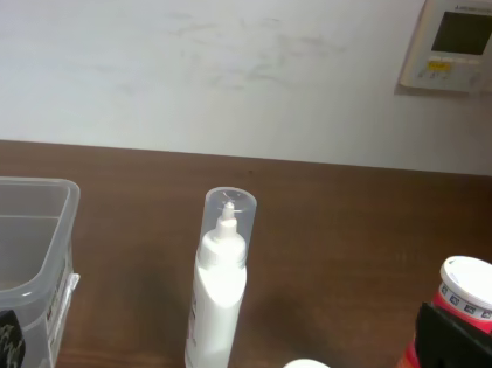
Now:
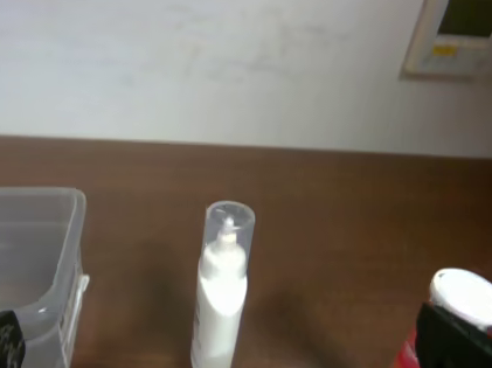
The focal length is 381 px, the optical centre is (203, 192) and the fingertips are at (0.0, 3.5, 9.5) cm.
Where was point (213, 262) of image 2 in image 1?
[212, 249]
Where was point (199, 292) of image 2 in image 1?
[196, 284]
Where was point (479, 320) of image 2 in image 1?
out of view
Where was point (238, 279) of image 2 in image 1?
[238, 268]
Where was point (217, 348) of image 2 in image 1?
[214, 344]
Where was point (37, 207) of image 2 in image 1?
[28, 199]
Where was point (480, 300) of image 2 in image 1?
out of view
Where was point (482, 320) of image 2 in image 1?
out of view
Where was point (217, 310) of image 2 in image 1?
[215, 301]
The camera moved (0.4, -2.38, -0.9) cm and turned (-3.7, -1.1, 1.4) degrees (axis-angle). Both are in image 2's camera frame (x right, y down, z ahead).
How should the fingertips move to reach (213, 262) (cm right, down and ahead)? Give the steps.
Same point in image 1: (212, 249)
Lens distortion: small
Corrected for the turn = (212, 249) rotated by (3.7, 1.1, -1.4) degrees = (220, 224)
Parallax in y = 224 − 262 = -38 px
Pixels from centre = 224 − 192 = 32 px
Depth = (focal length × move down − pixels from centre × move ahead) ÷ parallax = (381 × (-2.38) − 32 × (-0.9)) ÷ (-38) = (-906.78 − (-28.8)) ÷ (-38) = -877.98 ÷ (-38) = 23.1 cm
Right of the camera = (x − centre x) × depth ÷ focal length = (213 − 203) × 23.1 ÷ 381 = 0.6 cm
Down from the camera = (y − centre y) × depth ÷ focal length = (262 − 192) × 23.1 ÷ 381 = 4.2 cm
From the fingertips = (right, down, depth) − fingertips = (0.6, 4.2, 23.1) − (0.0, 3.5, 9.5) = (0.6, 0.7, 13.6) cm
Between the fingers? no
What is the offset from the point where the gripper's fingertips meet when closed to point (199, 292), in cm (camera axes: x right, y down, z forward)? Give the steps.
Same point in image 1: (196, 284)
Lens distortion: small
Corrected for the turn = (196, 284) rotated by (3.7, 1.1, -1.4) degrees = (205, 258)
Parallax in y = 258 − 292 = -34 px
Pixels from centre = 258 − 192 = 66 px
Depth = (focal length × move down − pixels from centre × move ahead) ÷ parallax = (381 × (-2.38) − 66 × (-0.9)) ÷ (-34) = (-906.78 − (-59.4)) ÷ (-34) = -847.38 ÷ (-34) = 24.9 cm
Right of the camera = (x − centre x) × depth ÷ focal length = (199 − 203) × 24.9 ÷ 381 = -0.3 cm
Down from the camera = (y − centre y) × depth ÷ focal length = (292 − 192) × 24.9 ÷ 381 = 6.5 cm
From the fingertips = (right, down, depth) − fingertips = (-0.3, 6.5, 24.9) − (0.0, 3.5, 9.5) = (-0.3, 3.0, 15.4) cm
Between the fingers? no
